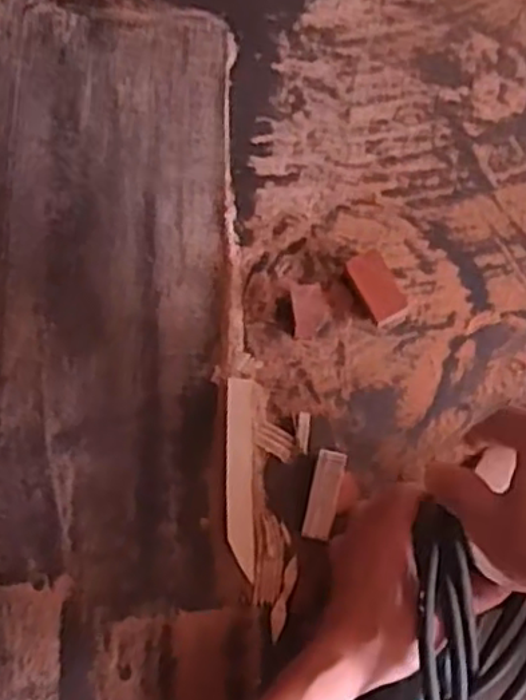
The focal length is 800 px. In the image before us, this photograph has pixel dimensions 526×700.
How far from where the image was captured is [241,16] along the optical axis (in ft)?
2.28

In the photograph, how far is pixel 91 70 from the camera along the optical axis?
680 millimetres

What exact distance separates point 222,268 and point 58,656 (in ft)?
1.01

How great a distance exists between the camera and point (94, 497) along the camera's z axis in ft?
1.85

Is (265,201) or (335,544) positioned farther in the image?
(265,201)

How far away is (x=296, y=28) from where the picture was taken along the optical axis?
69.1cm

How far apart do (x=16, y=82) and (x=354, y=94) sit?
266 mm

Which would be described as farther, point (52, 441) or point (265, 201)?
point (265, 201)

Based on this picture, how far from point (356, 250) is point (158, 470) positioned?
222 millimetres

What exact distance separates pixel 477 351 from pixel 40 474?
33.1cm

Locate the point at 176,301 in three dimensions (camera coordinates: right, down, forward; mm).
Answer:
(-65, -33, 614)

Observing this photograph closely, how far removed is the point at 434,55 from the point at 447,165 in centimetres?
9.5

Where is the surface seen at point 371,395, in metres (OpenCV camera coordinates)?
(0.079, 0.036, 0.591)

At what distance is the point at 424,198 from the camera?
2.107 ft

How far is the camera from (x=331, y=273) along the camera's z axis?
2.030 ft

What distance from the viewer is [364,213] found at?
25.10 inches

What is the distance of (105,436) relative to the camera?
580mm

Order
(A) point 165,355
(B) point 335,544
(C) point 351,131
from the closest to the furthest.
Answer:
(B) point 335,544 → (A) point 165,355 → (C) point 351,131

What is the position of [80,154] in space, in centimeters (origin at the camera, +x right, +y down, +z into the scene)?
(-14.2, -14.8, 65.7)

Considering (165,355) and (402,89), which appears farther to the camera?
(402,89)

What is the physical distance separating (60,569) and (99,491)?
6.1 cm

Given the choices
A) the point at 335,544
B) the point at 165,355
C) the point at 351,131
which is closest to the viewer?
the point at 335,544

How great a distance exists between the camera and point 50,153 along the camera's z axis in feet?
2.15
